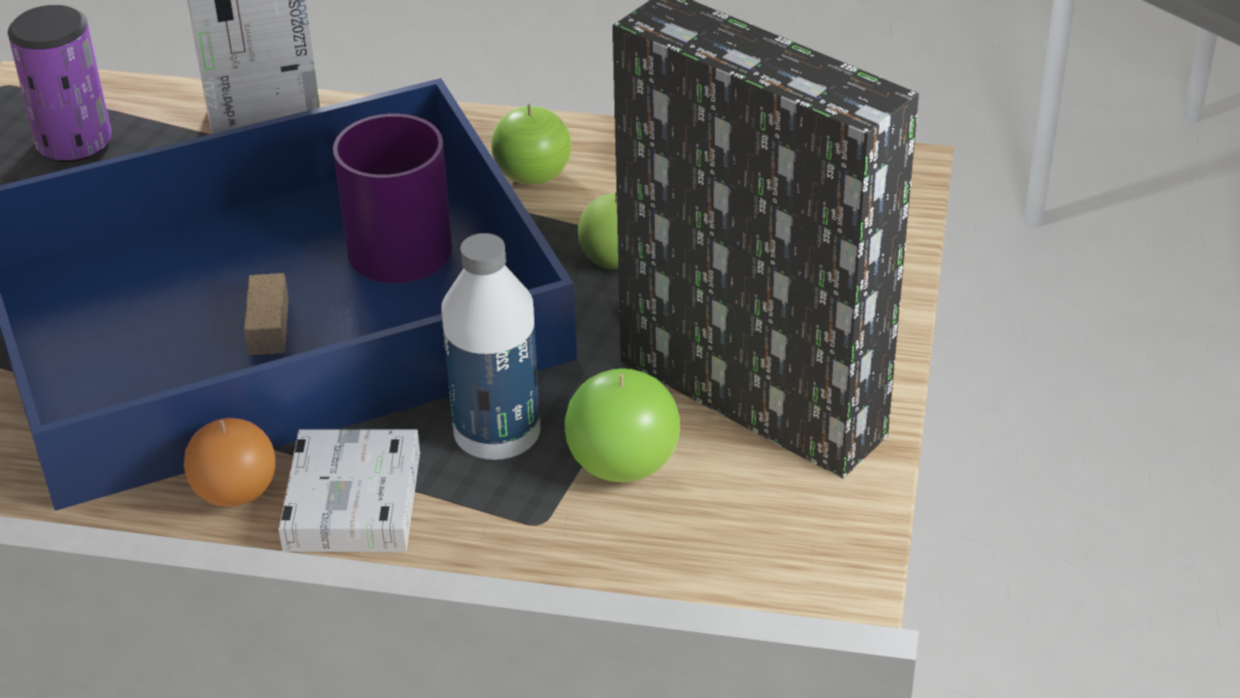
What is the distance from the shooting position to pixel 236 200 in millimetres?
1736

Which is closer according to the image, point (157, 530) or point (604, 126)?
point (157, 530)

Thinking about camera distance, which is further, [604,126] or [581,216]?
[604,126]

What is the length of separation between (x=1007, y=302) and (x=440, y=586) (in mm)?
1866

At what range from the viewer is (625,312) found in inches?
60.97

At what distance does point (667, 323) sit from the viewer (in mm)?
1522

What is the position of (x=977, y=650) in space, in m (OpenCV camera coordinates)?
(0.412, 0.347, 2.395)

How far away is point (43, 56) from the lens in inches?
67.80

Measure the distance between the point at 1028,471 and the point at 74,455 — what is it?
4.818 feet

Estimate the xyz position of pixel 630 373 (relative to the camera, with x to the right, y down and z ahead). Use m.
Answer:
(0.007, 0.017, 1.466)

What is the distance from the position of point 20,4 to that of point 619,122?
234.0 centimetres

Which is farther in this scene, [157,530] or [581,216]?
[581,216]

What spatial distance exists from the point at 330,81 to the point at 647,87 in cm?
198.6

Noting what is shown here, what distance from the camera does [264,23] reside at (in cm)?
174.4

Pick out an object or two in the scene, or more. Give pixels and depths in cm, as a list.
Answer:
- can (60, 82): 174.1 cm
- bottle (490, 354): 144.2 cm

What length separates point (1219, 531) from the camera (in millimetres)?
2530

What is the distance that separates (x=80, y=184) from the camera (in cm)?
166.7

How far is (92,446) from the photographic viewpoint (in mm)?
1454
